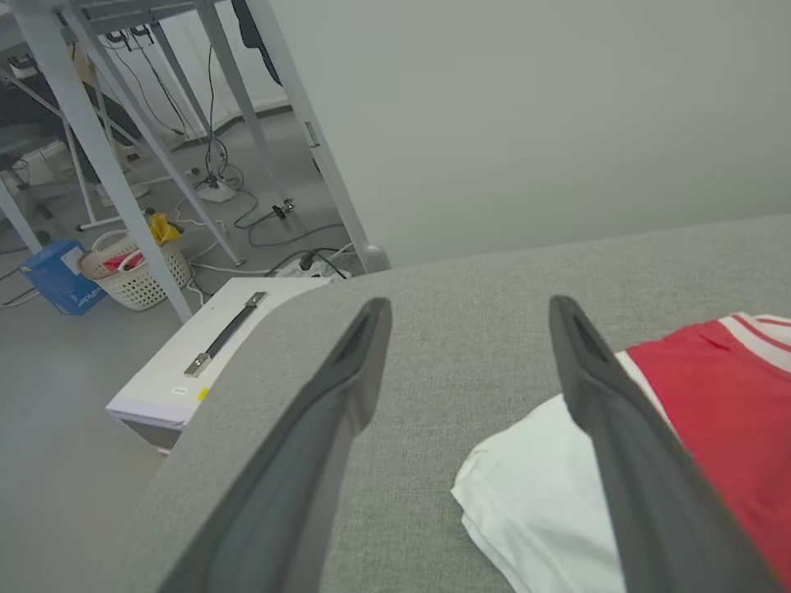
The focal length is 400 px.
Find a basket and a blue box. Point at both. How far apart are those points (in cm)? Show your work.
Basket: at (129, 285), depth: about 110.6 cm
Blue box: at (49, 268), depth: about 112.4 cm
Gap across the image: about 27.6 cm
Depth gap = 112.4 - 110.6 = 1.8 cm
Total distance = sqrt(gap across the image^2 + depth gap^2) = sqrt(27.6^2 + 1.8^2) = 27.7 cm
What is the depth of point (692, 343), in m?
0.247
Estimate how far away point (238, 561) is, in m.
0.051
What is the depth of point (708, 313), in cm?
27.1
